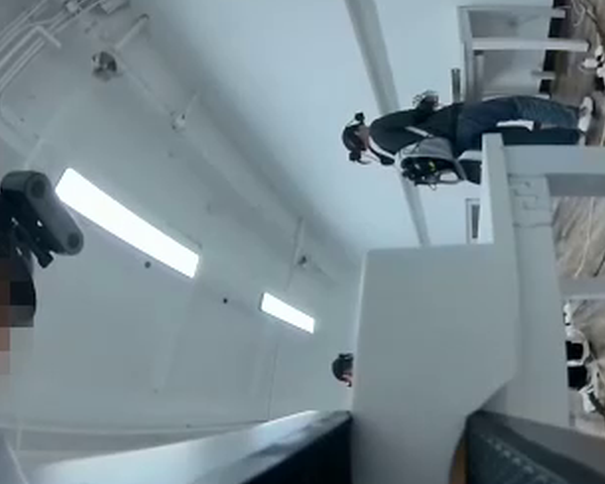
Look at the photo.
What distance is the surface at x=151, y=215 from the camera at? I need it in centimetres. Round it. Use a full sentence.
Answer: The range from the camera to the surface at x=151, y=215 is 282 cm.
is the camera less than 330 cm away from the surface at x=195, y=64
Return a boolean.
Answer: True
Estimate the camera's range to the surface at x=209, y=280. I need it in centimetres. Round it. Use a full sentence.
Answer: In this image, the depth of the surface at x=209, y=280 is roughly 342 cm.
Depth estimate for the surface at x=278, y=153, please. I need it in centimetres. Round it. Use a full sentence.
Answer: The estimated depth of the surface at x=278, y=153 from the camera is 333 cm.
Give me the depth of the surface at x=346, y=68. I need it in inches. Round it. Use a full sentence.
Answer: The depth of the surface at x=346, y=68 is 89 in.
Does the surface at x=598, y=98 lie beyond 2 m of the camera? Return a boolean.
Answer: False
